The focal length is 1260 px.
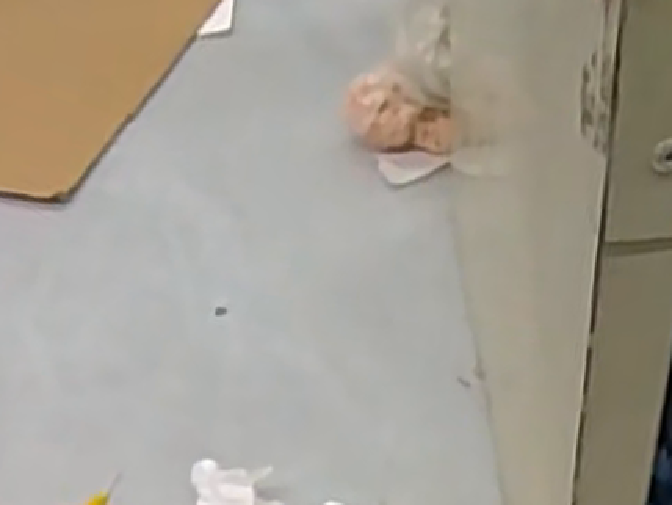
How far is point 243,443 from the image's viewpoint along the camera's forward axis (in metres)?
0.52

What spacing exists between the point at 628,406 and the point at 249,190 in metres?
0.36

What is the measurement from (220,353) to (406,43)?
0.19 meters

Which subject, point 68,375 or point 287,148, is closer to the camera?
point 68,375

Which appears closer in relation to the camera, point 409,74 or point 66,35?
point 409,74

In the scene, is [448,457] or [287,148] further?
[287,148]

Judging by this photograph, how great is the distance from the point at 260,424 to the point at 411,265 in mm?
117

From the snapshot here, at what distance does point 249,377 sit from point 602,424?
0.25 meters

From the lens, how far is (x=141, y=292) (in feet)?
1.94

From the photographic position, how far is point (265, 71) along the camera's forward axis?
73.6cm

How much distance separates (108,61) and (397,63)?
19.8cm

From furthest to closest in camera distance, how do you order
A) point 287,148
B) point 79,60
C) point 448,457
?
point 79,60 > point 287,148 > point 448,457

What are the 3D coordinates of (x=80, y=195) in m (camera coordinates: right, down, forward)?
(-0.132, -0.029, 0.653)

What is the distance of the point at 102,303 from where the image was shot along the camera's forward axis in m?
0.59

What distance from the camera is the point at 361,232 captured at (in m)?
0.62

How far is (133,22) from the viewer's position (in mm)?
784

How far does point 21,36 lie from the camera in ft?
2.56

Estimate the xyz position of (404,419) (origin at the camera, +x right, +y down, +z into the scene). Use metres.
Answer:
(0.029, 0.070, 0.523)

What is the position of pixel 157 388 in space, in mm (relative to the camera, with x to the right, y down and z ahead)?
(-77, 59, 543)

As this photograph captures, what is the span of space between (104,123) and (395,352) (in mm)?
246

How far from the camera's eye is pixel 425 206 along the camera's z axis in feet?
2.06

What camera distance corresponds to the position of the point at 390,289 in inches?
22.95

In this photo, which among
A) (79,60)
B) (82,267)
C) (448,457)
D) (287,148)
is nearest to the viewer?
(448,457)
